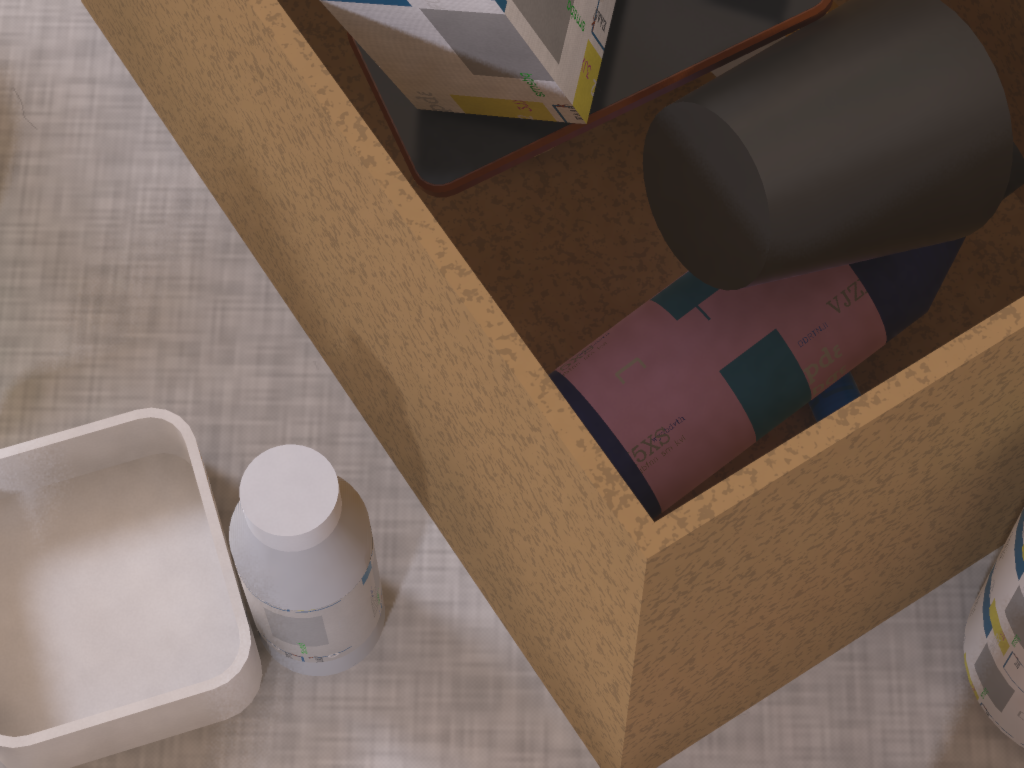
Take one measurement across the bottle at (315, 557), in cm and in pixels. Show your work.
Real size ≈ 4.3 cm
Endpoints: (238, 573), (373, 546)
Size in the image = √((373 − 238)² + (573 − 546)²) = 138 px
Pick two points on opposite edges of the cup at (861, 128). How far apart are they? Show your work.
Real size ≈ 11.2 cm
Endpoints: (644, 179), (1005, 96)
Size in the image = √((1005 − 644)² + (179 − 96)²) = 370 px
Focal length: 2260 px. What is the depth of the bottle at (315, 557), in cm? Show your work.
Distance from the camera = focal length × real size / size in the image = 2260 × 4.3 / 138 = 70.4 cm
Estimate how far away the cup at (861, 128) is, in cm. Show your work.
Distance from the camera = focal length × real size / size in the image = 2260 × 11.2 / 370 = 68.4 cm
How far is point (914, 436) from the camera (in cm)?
60.9
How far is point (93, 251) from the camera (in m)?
0.847
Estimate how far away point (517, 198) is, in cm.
85.1
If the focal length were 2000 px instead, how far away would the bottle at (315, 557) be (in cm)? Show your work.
Distance from the camera = focal length × real size / size in the image = 2000 × 4.3 / 138 = 62.3 cm
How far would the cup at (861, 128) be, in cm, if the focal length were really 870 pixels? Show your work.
Distance from the camera = focal length × real size / size in the image = 870 × 11.2 / 370 = 26.3 cm
